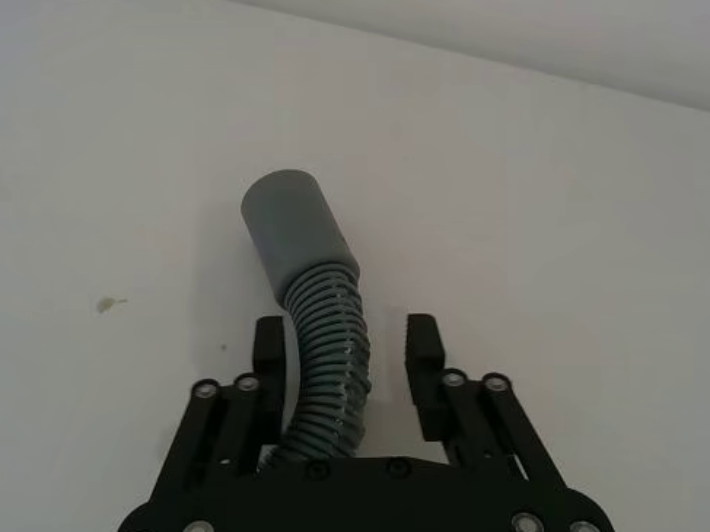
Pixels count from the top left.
[request] Tell me the distance from the viewpoint to the spot at [32, 478].
(A) 15.9 cm (B) 149.5 cm (C) 70.8 cm (D) 33.5 cm
[reply] (A) 15.9 cm
[request] Which has more distance from the camera: the spot at [381, 315] or the spot at [687, 38]?
(A) the spot at [687, 38] (B) the spot at [381, 315]
[reply] (A) the spot at [687, 38]
[request] Which is closer to the camera if you compare the spot at [152, 245] and the spot at [143, 525]?
(A) the spot at [152, 245] (B) the spot at [143, 525]
[reply] (B) the spot at [143, 525]
[request] Estimate how far from the lens the spot at [40, 225] is.
(A) 19.9 cm (B) 9.6 cm
[reply] (A) 19.9 cm
[request] What is the Euclidean distance between the spot at [381, 315] and the spot at [152, 245]?
(A) 8.3 cm (B) 30.5 cm (C) 15.9 cm (D) 4.4 cm
[reply] (A) 8.3 cm
